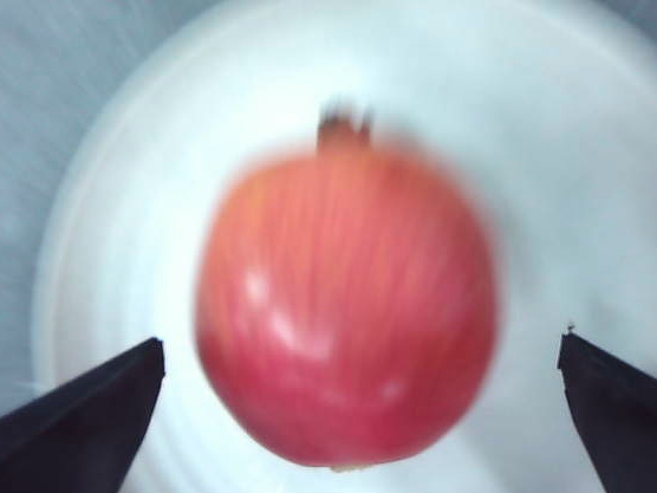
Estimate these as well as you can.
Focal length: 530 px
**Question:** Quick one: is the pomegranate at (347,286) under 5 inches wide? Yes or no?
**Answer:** Yes.

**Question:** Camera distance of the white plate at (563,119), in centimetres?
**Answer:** 17.3 centimetres.

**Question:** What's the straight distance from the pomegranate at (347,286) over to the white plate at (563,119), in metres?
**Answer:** 0.101 metres.

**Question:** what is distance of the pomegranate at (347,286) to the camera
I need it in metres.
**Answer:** 0.114 metres.

